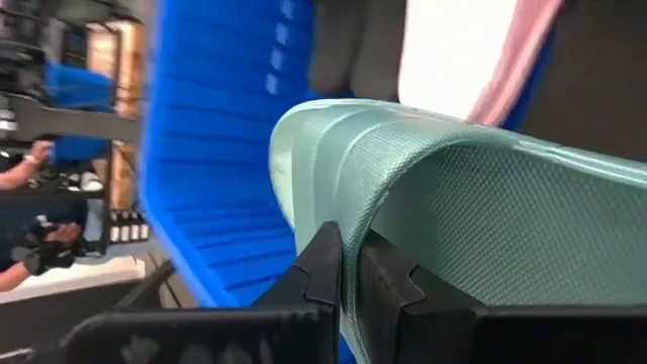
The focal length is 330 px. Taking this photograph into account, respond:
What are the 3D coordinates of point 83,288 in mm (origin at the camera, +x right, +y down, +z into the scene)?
(-2207, 1009, 3028)

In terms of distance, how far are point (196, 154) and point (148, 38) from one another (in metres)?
1.20

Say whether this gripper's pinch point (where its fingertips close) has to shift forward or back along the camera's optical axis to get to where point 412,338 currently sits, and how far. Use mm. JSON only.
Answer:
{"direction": "back", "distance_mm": 50}

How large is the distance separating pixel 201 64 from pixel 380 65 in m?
0.20

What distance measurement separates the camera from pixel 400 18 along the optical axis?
1.071 feet

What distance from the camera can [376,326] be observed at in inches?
3.09

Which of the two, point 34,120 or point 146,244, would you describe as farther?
point 146,244

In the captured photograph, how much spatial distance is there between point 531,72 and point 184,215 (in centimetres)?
35.2

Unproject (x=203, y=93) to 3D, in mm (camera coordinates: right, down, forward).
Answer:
(-141, -103, 394)

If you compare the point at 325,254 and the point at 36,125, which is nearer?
the point at 325,254

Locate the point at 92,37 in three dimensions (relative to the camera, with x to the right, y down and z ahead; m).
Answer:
(-1.056, -0.655, 1.506)

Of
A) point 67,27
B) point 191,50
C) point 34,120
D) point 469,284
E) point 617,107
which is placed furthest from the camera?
point 67,27

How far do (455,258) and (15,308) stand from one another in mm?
3685

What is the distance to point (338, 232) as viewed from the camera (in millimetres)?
96

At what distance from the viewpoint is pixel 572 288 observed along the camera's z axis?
11.8 centimetres

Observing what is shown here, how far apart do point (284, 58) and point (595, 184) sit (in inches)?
15.69

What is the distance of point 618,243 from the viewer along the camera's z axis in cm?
10.9

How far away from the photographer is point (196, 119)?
39.7cm

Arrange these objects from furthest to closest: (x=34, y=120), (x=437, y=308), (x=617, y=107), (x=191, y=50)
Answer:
(x=34, y=120) > (x=191, y=50) > (x=617, y=107) > (x=437, y=308)

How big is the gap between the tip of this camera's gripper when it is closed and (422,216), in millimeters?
40

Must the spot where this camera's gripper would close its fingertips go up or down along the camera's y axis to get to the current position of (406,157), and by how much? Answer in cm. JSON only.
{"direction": "up", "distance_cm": 2.4}

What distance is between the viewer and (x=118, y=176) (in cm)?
148.5

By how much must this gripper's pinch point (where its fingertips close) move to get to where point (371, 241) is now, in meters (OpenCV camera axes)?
(0.003, -0.002, -0.020)

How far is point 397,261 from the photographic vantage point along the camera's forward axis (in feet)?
0.25

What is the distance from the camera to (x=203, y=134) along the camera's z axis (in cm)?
40.8

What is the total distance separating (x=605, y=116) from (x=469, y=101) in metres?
0.08

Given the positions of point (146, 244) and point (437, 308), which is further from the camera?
point (146, 244)
